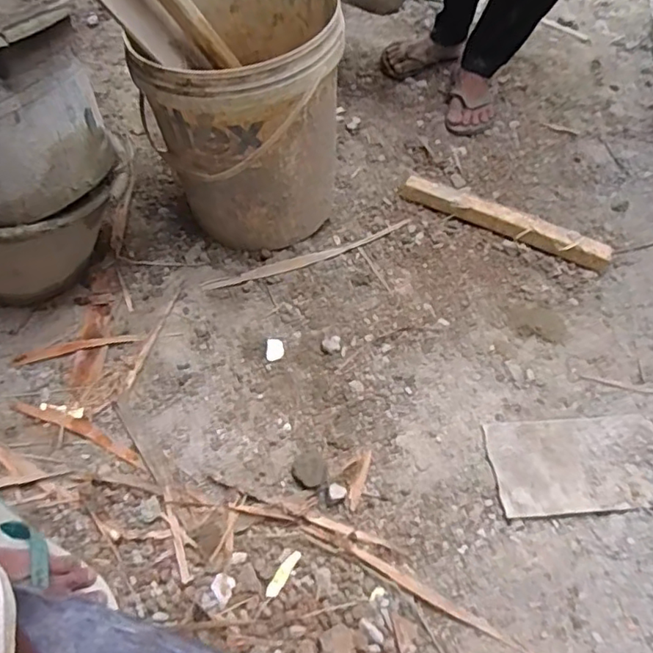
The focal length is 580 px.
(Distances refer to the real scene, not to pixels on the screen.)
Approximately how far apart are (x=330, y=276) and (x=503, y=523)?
477 mm

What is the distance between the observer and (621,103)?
5.065 feet

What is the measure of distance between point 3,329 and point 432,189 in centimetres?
84.5

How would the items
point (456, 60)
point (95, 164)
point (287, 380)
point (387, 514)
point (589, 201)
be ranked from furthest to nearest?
1. point (456, 60)
2. point (589, 201)
3. point (287, 380)
4. point (387, 514)
5. point (95, 164)

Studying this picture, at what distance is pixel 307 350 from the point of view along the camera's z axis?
0.939 meters

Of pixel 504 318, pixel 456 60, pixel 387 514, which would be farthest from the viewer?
pixel 456 60

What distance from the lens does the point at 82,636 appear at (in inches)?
16.19

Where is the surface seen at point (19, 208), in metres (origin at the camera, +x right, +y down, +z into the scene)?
(-0.382, -0.147, 0.688)

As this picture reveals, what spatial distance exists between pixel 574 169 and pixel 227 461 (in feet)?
3.460

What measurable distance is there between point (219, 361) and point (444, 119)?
881 millimetres

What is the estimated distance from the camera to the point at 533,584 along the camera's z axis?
30.20 inches

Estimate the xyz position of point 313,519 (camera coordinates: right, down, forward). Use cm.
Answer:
(-1.8, 24.9, 76.8)

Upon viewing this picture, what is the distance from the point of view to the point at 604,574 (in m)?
0.796

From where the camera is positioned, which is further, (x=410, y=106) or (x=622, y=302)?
(x=410, y=106)

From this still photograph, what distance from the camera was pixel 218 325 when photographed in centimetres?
92.8

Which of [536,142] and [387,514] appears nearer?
[387,514]

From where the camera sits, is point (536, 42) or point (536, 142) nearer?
point (536, 142)

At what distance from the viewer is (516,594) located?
757 mm

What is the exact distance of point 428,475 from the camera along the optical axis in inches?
33.37

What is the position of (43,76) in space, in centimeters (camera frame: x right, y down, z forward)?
(-32.2, -28.4, 62.3)

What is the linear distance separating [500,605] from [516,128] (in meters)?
1.104

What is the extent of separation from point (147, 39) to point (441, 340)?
0.677 meters

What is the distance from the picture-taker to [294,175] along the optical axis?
0.917m
